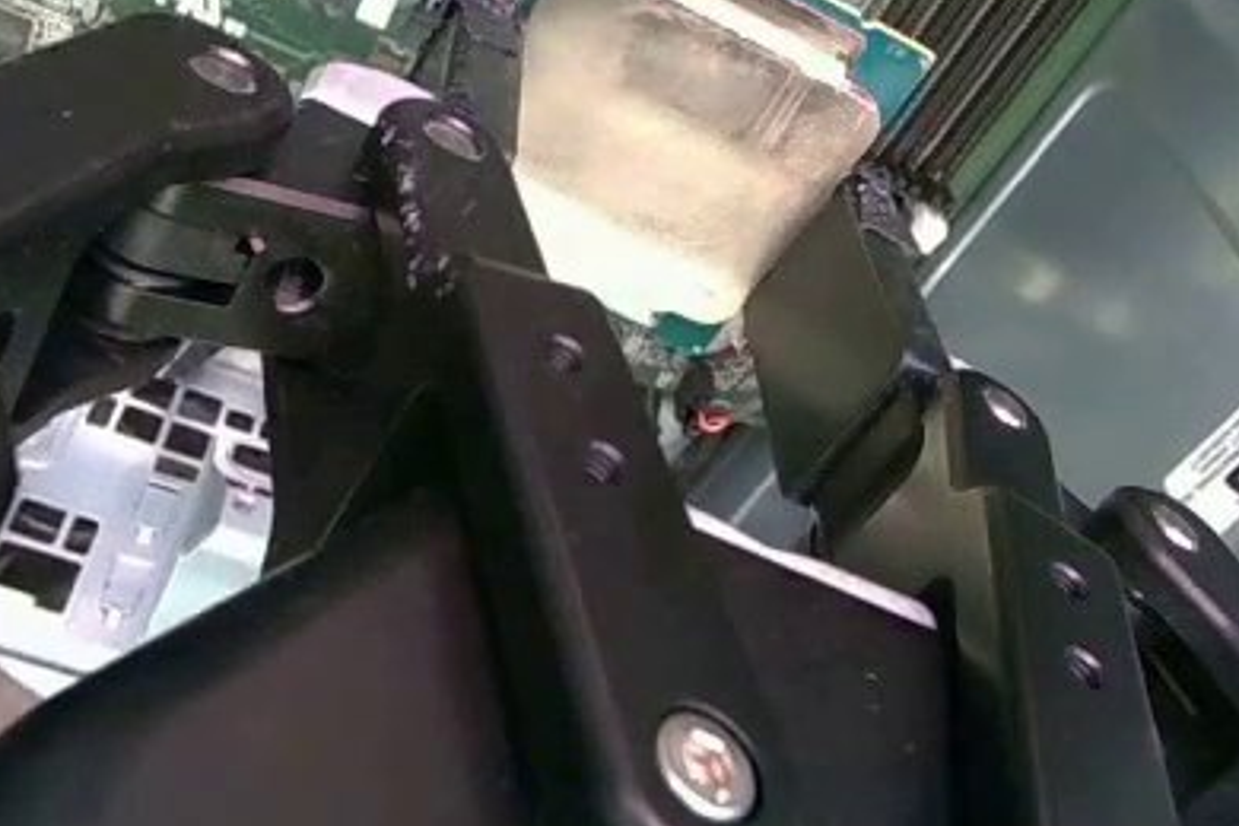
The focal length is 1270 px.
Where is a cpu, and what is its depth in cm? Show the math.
Location: (684, 147)
Edge pixels: (526, 44), (818, 205)
Apparent size = sqrt((818 - 526)^2 + (205 - 44)^2) = 333 px
Actual size: about 4.0 cm
Distance from the camera = focal length * actual size / apparent size = 1270 * 4.0 / 333 = 15.3 cm
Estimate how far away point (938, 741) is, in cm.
8.1
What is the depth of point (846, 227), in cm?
14.5
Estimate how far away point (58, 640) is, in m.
0.281
